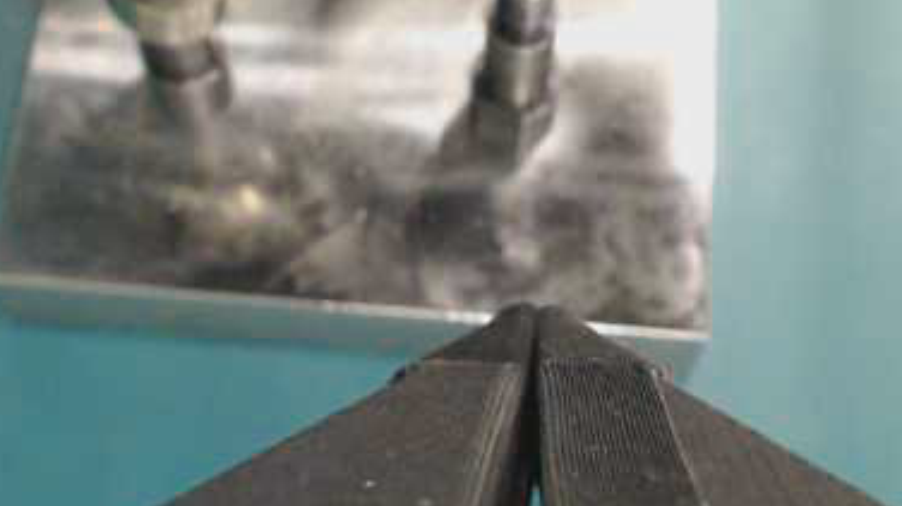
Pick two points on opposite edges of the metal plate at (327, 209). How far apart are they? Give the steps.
Physical span ≈ 15.0 cm
Opposite edges: (23, 96), (714, 159)
Span in the image = √((714 − 23)² + (159 − 96)²) = 694 px
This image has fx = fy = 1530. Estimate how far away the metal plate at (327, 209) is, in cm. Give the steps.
Distance from the camera = focal length × physical span ÷ span in the image = 1530 × 15.0 ÷ 694 = 33.1 cm
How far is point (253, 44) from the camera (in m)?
0.337
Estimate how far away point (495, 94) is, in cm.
31.7
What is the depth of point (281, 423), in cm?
32.8
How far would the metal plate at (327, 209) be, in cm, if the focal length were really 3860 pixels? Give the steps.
Distance from the camera = focal length × physical span ÷ span in the image = 3860 × 15.0 ÷ 694 = 83.4 cm
